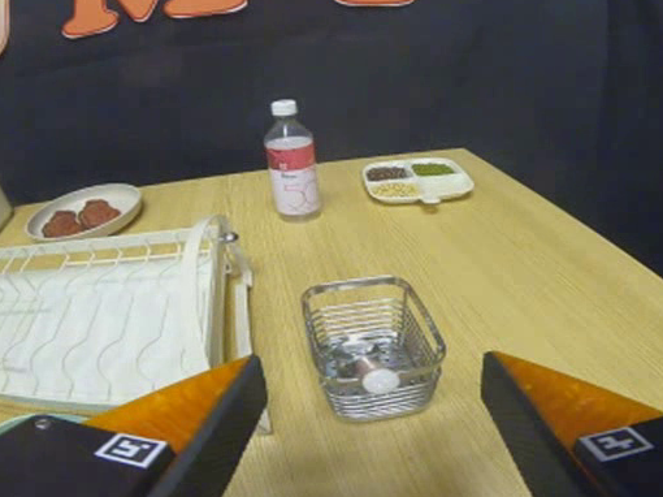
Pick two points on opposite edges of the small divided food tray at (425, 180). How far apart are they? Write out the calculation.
Actual span: about 16.8 cm
Opposite edges: (363, 180), (471, 180)
Apparent span = 471 - 363 = 108 px
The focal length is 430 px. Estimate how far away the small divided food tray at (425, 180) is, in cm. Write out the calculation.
Distance from the camera = focal length * actual span / apparent span = 430 * 16.8 / 108 = 66.9 cm
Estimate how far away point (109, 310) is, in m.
0.383
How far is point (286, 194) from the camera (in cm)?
54.2
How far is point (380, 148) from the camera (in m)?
0.820
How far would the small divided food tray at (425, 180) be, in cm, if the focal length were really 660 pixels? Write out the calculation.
Distance from the camera = focal length * actual span / apparent span = 660 * 16.8 / 108 = 102.7 cm
